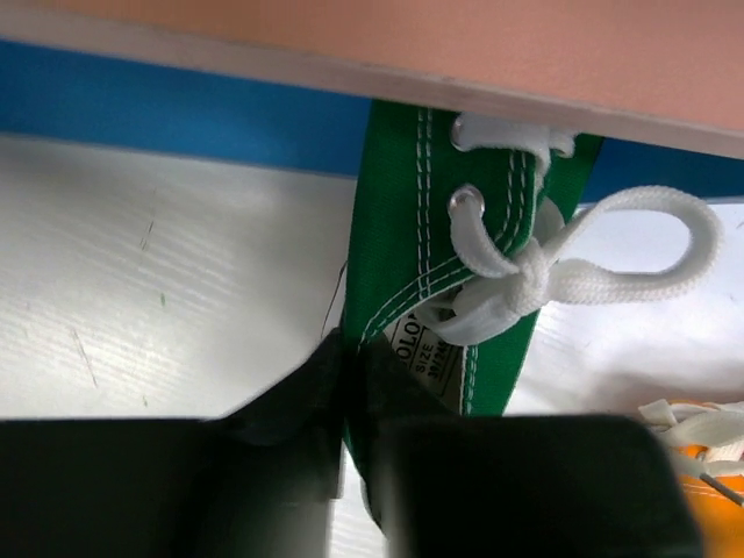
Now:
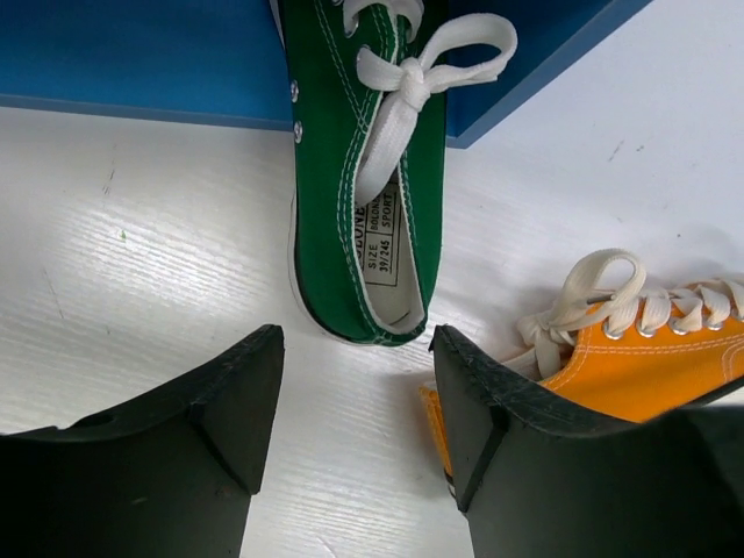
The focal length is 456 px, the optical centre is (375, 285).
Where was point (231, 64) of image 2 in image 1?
[299, 93]
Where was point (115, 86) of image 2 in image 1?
[156, 120]
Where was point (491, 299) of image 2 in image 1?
[566, 384]
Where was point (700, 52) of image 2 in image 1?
out of view
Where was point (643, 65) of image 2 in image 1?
out of view
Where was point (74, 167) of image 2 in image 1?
[108, 216]
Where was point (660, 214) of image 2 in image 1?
out of view
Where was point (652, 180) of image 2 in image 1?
out of view
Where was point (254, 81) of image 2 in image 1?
[325, 118]
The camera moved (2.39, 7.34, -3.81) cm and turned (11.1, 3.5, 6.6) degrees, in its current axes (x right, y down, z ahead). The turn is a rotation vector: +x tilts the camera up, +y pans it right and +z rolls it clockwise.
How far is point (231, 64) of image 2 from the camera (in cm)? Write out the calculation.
In image 1: (299, 93)
Lens distortion: small
Without the rotation = (299, 93) rotated by (-11.1, -3.5, -6.6) degrees = (259, 199)
Shift in y = 199 − 64 = 135 px
Pixels from centre = 199 − 285 = -86 px
Depth = (focal length × move down − pixels from centre × move ahead) / shift = (456 × 7.34 − (-86) × (-3.81)) / 135 = (3347.04 − 327.66) / 135 = 3019.38 / 135 = 22.4 cm
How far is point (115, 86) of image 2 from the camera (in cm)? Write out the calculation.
In image 1: (156, 120)
Lens distortion: small
Without the rotation = (156, 120) rotated by (-11.1, -3.5, -6.6) degrees = (119, 238)
Shift in y = 238 − 86 = 152 px
Pixels from centre = 238 − 285 = -47 px
Depth = (focal length × move down − pixels from centre × move ahead) / shift = (456 × 7.34 − (-47) × (-3.81)) / 152 = (3347.04 − 179.07) / 152 = 3167.97 / 152 = 20.8 cm
